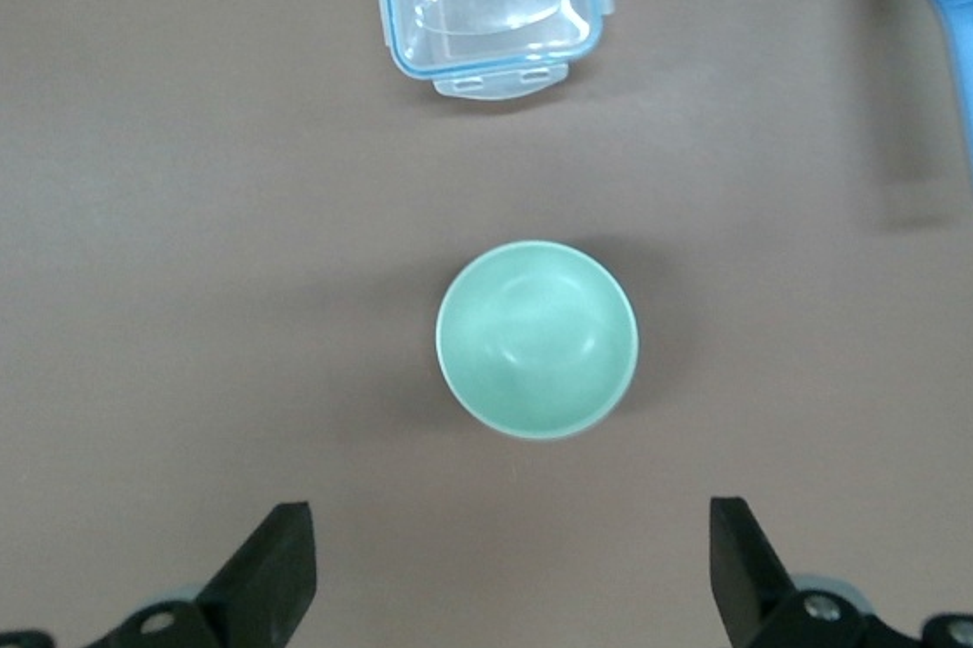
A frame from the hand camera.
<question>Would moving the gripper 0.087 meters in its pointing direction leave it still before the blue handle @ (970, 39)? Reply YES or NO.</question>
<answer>YES</answer>
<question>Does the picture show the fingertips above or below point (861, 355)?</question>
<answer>below</answer>
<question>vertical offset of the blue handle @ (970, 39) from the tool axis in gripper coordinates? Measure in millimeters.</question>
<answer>up: 158</answer>
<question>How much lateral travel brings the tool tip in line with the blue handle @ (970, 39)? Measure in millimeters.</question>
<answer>right: 234</answer>
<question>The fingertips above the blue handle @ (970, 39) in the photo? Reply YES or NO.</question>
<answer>NO</answer>
